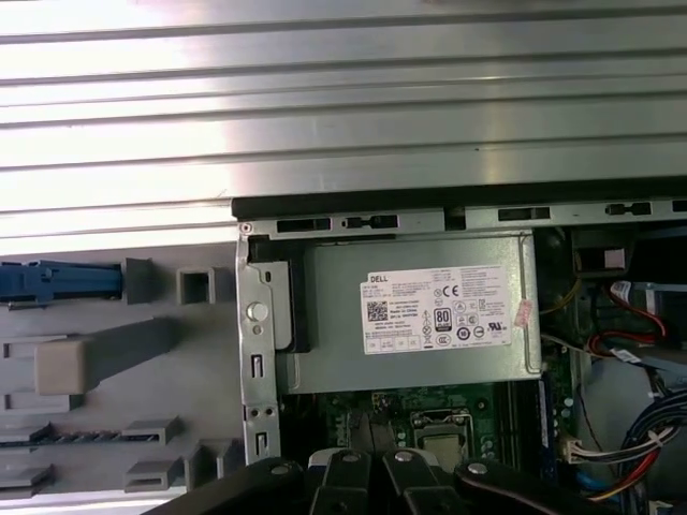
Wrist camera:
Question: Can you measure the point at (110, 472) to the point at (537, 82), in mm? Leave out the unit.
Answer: 517

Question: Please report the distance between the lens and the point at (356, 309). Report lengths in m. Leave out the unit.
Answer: 0.221

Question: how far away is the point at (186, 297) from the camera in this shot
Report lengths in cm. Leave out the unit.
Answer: 33.7

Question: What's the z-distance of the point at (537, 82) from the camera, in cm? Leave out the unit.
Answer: 38.8

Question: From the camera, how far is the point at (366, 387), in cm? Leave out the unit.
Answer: 22.0

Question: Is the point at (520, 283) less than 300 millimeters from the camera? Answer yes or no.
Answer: yes

